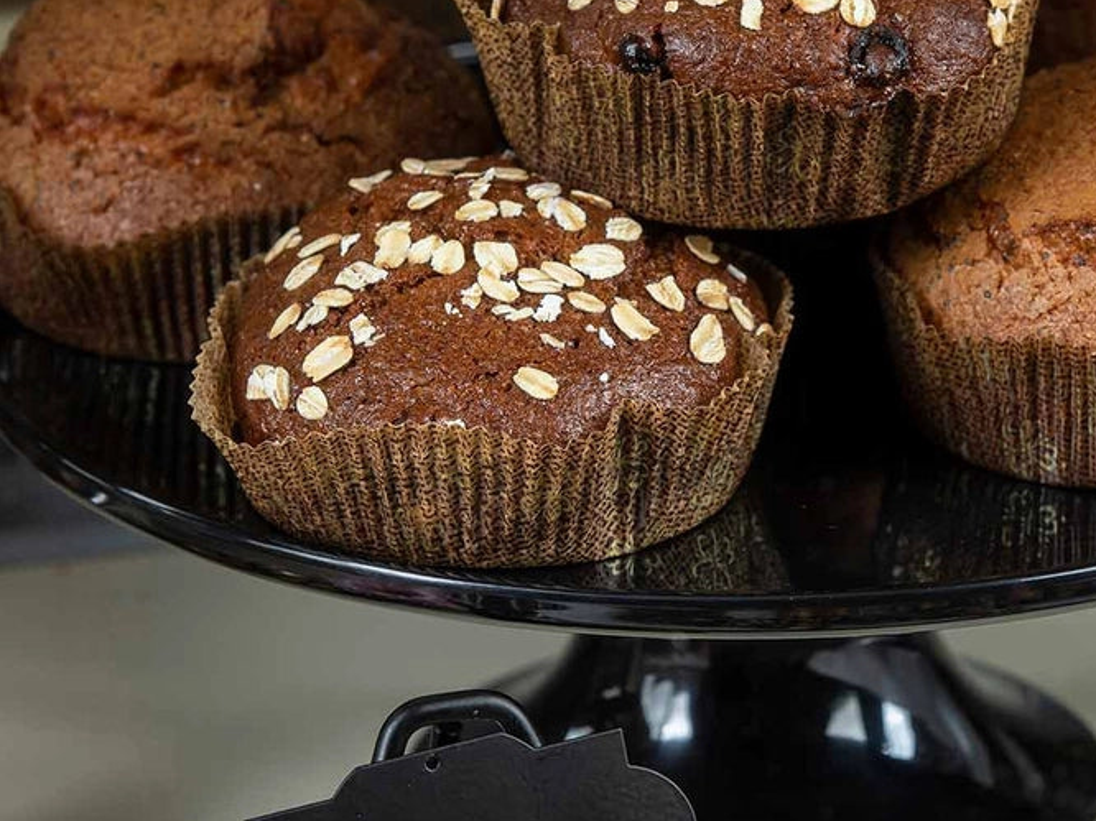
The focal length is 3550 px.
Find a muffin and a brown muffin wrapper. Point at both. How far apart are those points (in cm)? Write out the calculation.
Muffin: pixel (489, 369), depth ≈ 61.6 cm
Brown muffin wrapper: pixel (499, 469), depth ≈ 60.5 cm
Gap in the image plane ≈ 1.7 cm
Depth gap = 61.6 − 60.5 = 1.1 cm
Distance = √(gap in the image plane² + depth gap²) = √(1.7² + 1.1²) = 2.0 cm
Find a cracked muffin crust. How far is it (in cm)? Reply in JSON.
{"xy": [181, 127], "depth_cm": 68.7}
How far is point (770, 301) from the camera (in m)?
0.655
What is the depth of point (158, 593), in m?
0.834
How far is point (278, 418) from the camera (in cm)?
61.7
